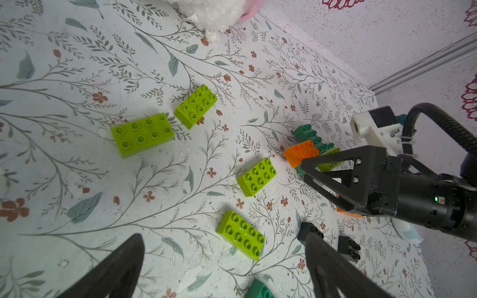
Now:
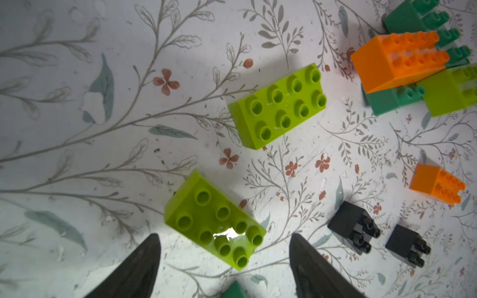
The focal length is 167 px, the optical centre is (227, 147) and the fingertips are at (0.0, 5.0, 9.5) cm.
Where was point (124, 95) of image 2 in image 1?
[197, 180]
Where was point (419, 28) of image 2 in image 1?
[306, 138]
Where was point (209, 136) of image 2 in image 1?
[230, 194]
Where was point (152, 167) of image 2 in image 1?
[209, 211]
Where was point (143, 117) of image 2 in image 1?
[204, 188]
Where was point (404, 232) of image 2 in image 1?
[343, 239]
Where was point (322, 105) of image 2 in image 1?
[274, 173]
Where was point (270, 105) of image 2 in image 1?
[255, 176]
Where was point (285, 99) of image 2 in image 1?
[259, 173]
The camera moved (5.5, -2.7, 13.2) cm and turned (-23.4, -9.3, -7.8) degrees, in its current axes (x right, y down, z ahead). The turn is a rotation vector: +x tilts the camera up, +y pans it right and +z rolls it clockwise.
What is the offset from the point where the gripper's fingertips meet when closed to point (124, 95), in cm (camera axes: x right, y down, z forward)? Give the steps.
In image 1: (197, 180)
Lens distortion: small
With the camera's turn undone = (197, 180) rotated by (23.4, 9.3, 7.8) degrees = (225, 108)
Disparity in x = 225 - 124 = 101 px
Pixels from centre = 225 - 227 = -2 px
Depth = (focal length · move right - pixels from centre · move ahead) / disparity = (167 · 5.5 - (-2) · 13.2) / 101 = (918.5 - (-26.4)) / 101 = 944.9 / 101 = 9.4 cm
Right of the camera ≈ -5.7 cm
Down from the camera ≈ -2.7 cm
Offset = (right, down, depth) - fingertips = (-5.7, -2.7, 9.4) - (0.0, 5.0, 9.5) = (-5.7, -7.7, -0.1) cm
Between the fingers? no
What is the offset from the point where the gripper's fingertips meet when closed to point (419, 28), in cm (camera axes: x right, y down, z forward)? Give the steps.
In image 1: (306, 138)
Lens distortion: small
With the camera's turn undone = (306, 138) rotated by (23.4, 9.3, 7.8) degrees = (359, 75)
Disparity in x = 359 - 419 = -60 px
Pixels from centre = 359 - 227 = 132 px
Depth = (focal length · move right - pixels from centre · move ahead) / disparity = (167 · 5.5 - 132 · 13.2) / (-60) = (918.5 - 1742.4) / (-60) = -823.9 / (-60) = 13.7 cm
Right of the camera ≈ 15.9 cm
Down from the camera ≈ -9.1 cm
Offset = (right, down, depth) - fingertips = (15.9, -9.1, 13.7) - (0.0, 5.0, 9.5) = (15.9, -14.1, 4.2) cm
Between the fingers? no
